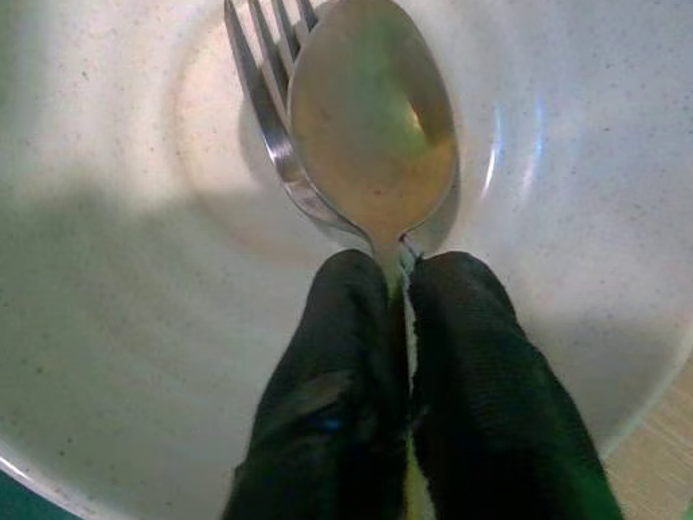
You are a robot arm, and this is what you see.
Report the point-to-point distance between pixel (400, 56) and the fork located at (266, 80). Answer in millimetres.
About 33mm.

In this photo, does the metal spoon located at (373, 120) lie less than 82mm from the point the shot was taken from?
Nope.

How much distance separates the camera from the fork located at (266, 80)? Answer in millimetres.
About 123mm.

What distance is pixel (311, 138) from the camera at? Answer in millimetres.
About 122mm.

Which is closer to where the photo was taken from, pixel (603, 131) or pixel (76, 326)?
Pixel (76, 326).

